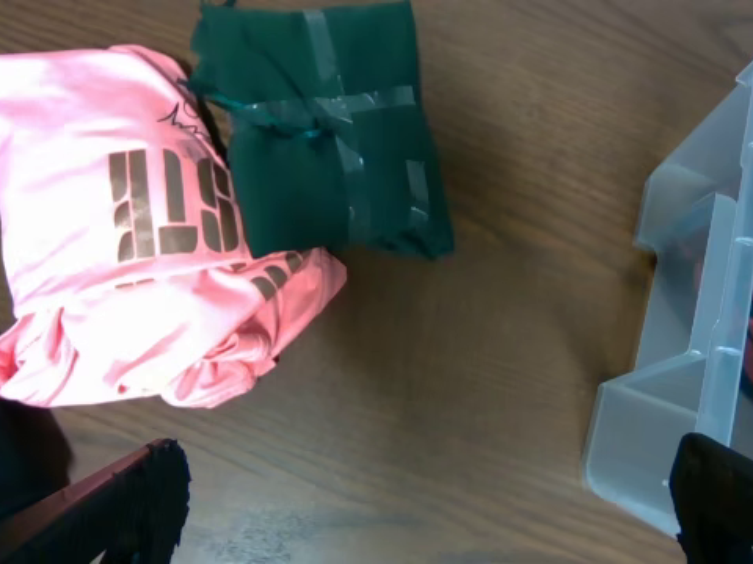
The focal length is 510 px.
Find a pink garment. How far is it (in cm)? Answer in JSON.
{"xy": [156, 314], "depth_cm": 26.2}
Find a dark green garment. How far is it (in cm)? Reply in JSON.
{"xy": [333, 163], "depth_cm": 28.7}
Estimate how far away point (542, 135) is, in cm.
37.1
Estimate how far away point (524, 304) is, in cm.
33.8
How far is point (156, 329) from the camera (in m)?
0.262
